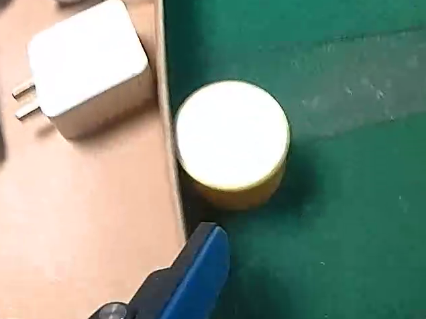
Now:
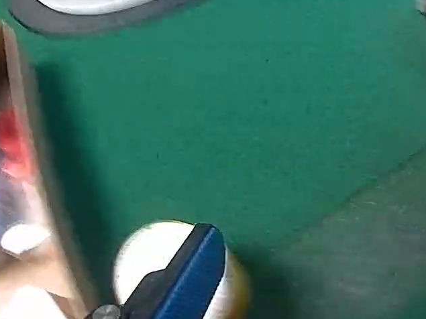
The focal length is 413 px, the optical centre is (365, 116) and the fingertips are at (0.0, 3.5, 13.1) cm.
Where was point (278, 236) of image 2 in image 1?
[330, 40]
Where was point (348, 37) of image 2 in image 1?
out of view
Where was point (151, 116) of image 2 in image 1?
out of view
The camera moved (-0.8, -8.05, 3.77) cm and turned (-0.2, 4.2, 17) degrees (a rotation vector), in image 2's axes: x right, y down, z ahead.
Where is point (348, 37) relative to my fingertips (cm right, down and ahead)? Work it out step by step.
Match in image 1: out of view, so can't triangulate
Estimated depth ≈ 21.9 cm
Right of the camera = (x − centre x) × depth ÷ focal length = (348 − 365) × 21.9 ÷ 413 = -0.9 cm
Down from the camera = (y − centre y) × depth ÷ focal length = (37 − 116) × 21.9 ÷ 413 = -4.2 cm
Offset = (right, down, depth) − fingertips = (-0.9, -4.2, 21.9) − (0.0, 3.5, 13.1) = (-0.9, -7.7, 8.8) cm
Between the fingers? no
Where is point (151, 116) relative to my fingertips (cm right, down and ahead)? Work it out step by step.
Match in image 1: out of view, so can't triangulate
Estimated depth ≈ 18.0 cm
Right of the camera ≈ -10.3 cm
Down from the camera ≈ 0.0 cm
Offset = (right, down, depth) − fingertips = (-10.3, 0.0, 18.0) − (0.0, 3.5, 13.1) = (-10.3, -3.5, 4.9) cm
Between the fingers? no
